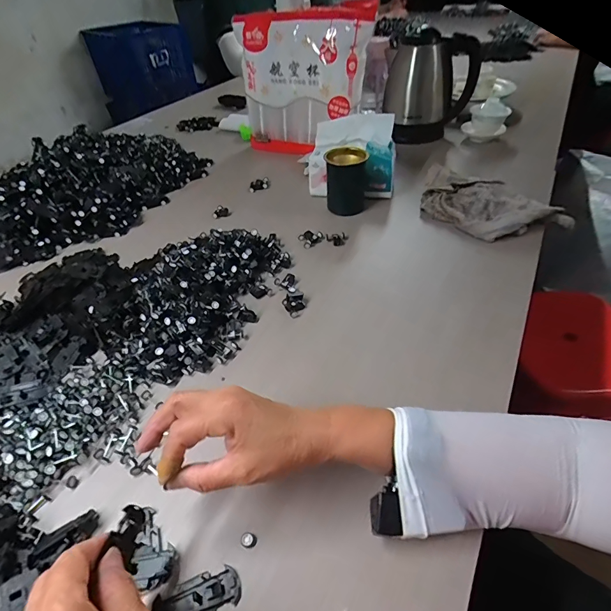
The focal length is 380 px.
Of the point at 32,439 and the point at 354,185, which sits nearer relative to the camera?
the point at 32,439

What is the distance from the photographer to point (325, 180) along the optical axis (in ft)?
2.36

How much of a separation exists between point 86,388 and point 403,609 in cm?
37.2

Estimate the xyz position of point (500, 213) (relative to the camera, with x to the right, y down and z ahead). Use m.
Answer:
(0.313, -0.147, 0.615)

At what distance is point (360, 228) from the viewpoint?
26.14 inches

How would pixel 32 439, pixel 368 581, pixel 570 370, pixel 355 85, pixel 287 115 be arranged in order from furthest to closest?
pixel 287 115, pixel 355 85, pixel 570 370, pixel 32 439, pixel 368 581

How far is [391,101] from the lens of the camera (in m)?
0.98

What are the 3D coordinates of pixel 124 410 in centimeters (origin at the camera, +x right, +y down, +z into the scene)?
(-19.8, 11.5, 41.9)

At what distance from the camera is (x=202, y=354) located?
46.2 centimetres

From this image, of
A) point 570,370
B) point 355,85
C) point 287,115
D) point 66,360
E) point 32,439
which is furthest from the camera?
point 287,115

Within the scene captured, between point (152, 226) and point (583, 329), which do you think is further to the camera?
point (583, 329)

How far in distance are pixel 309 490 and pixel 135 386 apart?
0.24m

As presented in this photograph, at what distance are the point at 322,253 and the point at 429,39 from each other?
0.56 m

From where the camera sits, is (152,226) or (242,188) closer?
(152,226)

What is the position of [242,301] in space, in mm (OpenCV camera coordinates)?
(-92, -6, 555)

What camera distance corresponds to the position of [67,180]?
0.72 m

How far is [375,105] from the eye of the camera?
110.5cm

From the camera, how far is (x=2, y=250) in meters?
0.63

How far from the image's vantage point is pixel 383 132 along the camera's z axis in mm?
722

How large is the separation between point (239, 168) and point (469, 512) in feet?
2.67

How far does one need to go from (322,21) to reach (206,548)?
0.88 m

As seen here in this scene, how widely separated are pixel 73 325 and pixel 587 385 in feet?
2.86

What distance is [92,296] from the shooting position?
548 millimetres
